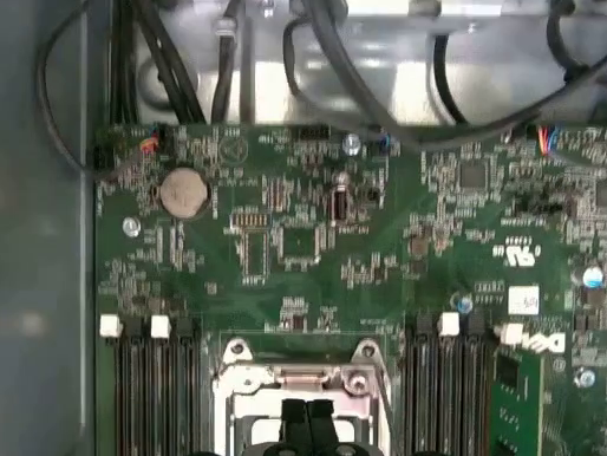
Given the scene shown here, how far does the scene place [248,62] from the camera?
0.215m

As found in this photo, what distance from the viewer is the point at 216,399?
0.197 m

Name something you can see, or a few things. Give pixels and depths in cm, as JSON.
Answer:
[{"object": "socket", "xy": [301, 382], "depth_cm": 19.4}, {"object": "green motherboard", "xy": [295, 235], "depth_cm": 20.1}]

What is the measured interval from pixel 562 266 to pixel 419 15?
0.135 metres

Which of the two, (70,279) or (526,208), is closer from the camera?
(70,279)

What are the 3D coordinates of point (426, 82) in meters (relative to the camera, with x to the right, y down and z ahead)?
(0.056, -0.066, 0.216)

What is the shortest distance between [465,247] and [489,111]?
2.54 inches

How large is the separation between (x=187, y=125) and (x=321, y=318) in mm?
101

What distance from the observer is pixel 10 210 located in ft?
0.465

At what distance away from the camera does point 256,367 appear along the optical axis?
0.636 feet

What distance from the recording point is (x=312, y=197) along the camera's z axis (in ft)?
0.660

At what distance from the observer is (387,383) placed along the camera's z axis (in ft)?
0.653

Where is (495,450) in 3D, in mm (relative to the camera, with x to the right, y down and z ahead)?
(77, 90, 189)

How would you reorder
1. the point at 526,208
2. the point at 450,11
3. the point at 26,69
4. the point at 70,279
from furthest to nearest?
the point at 526,208 → the point at 70,279 → the point at 26,69 → the point at 450,11

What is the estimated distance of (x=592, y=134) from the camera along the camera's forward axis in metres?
0.205

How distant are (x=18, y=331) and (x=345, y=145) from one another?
141 millimetres

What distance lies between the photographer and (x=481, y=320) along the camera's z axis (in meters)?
0.186

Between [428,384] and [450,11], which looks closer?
[450,11]
